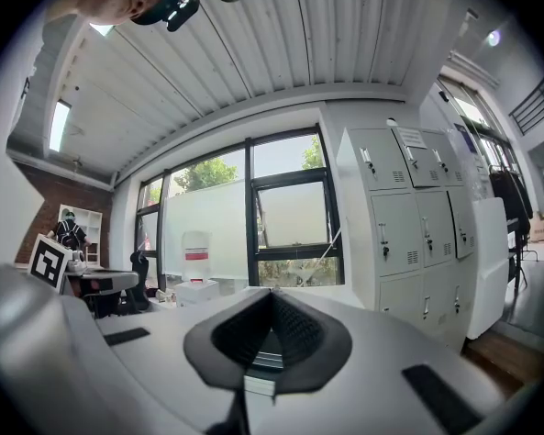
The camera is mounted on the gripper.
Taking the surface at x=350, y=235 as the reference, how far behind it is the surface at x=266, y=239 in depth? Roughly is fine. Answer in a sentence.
The surface at x=266, y=239 is 0.7 metres farther back.
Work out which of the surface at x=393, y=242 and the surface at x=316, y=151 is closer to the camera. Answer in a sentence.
The surface at x=393, y=242 is closer to the camera.
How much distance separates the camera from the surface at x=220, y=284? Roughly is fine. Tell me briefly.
Somewhere near 1.7 metres.
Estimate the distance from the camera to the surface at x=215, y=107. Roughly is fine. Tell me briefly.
Estimated at 1.5 metres.
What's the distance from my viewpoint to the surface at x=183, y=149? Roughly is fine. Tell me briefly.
1.8 metres or so.
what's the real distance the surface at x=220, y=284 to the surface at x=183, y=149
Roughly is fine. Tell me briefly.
Somewhere around 2.0 metres.
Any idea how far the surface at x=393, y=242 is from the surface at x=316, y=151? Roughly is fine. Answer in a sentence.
I get 1.4 metres.
